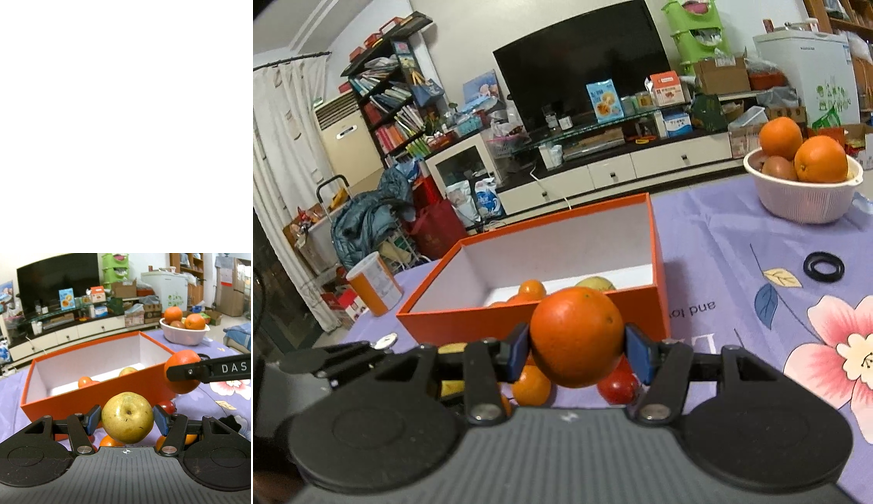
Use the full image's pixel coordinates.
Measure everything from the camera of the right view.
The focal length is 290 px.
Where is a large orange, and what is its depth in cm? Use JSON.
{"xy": [577, 336], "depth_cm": 12.2}
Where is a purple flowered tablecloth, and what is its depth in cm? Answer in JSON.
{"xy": [738, 241], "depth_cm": 35.2}
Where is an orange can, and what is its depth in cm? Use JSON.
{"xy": [375, 284], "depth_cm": 53.2}
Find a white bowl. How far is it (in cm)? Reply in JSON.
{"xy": [807, 201], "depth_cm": 28.4}
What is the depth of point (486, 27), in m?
1.62
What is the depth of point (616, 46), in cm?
137.5
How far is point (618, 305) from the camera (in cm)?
20.5
